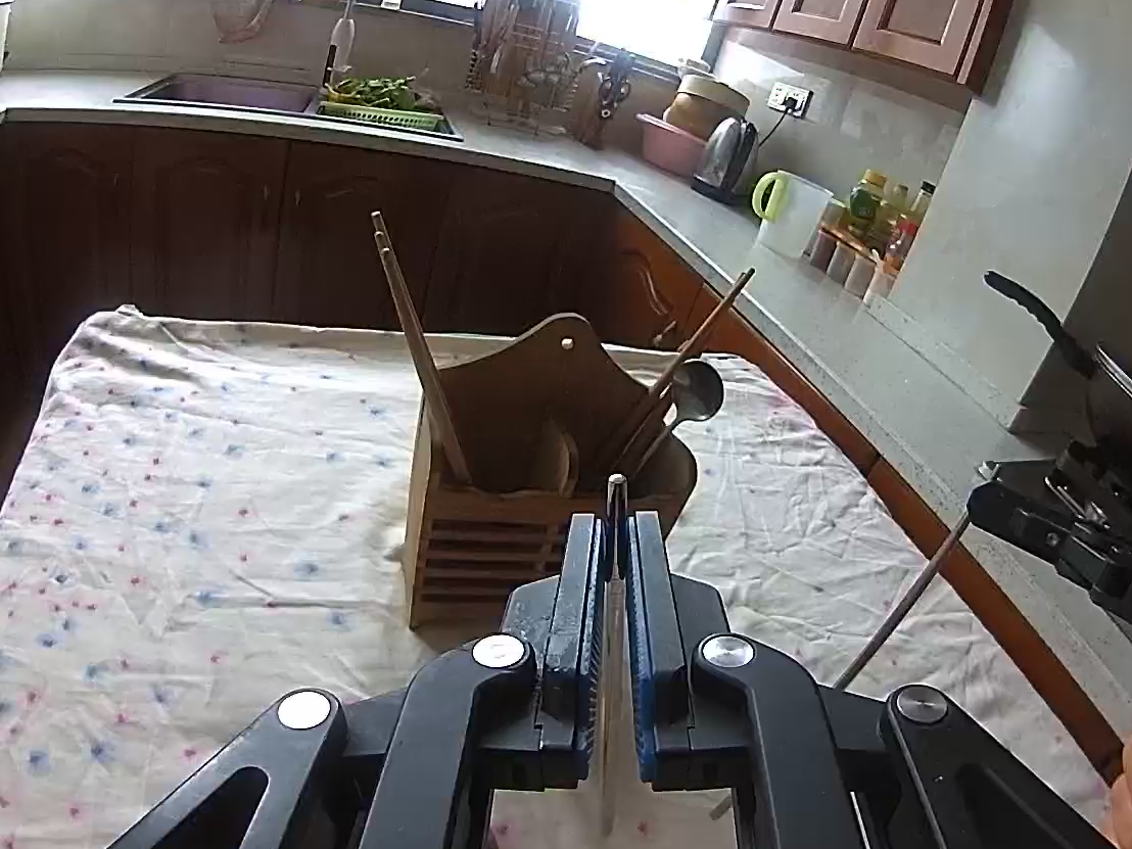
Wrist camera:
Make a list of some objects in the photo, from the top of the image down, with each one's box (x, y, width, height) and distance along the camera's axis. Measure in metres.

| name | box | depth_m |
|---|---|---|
| electric kettle | [692, 116, 66, 87] | 1.528 |
| wooden chopsticks | [372, 211, 100, 274] | 0.287 |
| metal ladle | [630, 359, 94, 121] | 0.359 |
| wooden utensil holder | [404, 409, 293, 220] | 0.321 |

